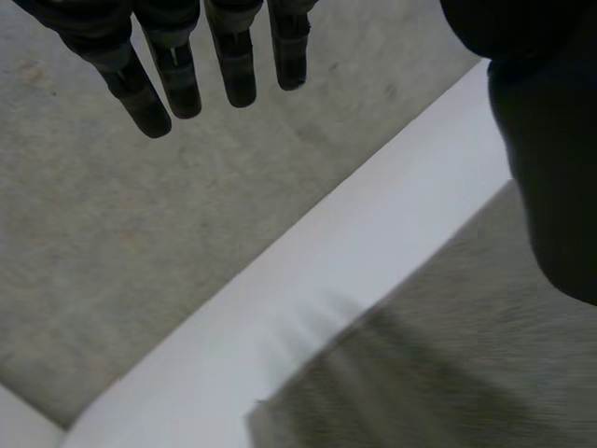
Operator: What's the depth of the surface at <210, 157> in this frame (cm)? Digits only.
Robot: 58.6
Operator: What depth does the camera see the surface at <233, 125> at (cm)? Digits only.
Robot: 59.3
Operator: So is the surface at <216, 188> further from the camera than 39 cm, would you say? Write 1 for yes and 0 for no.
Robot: 1
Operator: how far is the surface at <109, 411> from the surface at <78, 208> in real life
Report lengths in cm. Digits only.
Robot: 29.2
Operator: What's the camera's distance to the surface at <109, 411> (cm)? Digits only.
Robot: 51.2
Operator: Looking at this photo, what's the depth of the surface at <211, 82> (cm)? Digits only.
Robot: 57.4
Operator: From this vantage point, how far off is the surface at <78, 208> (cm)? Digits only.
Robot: 53.1
